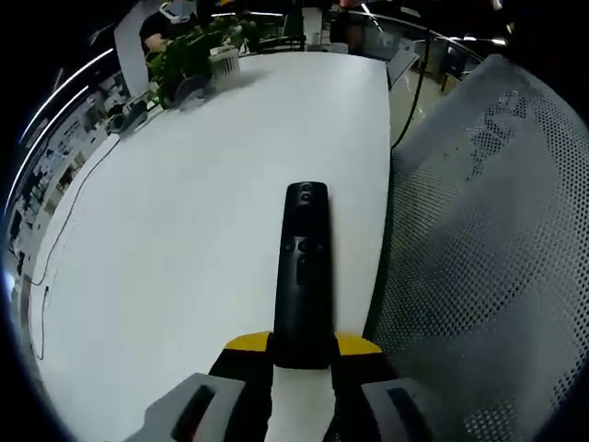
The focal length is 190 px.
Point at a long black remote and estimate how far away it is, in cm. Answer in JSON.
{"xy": [301, 341], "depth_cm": 10.3}
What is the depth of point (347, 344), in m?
0.09
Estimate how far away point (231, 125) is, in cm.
26.9
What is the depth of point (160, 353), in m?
0.11
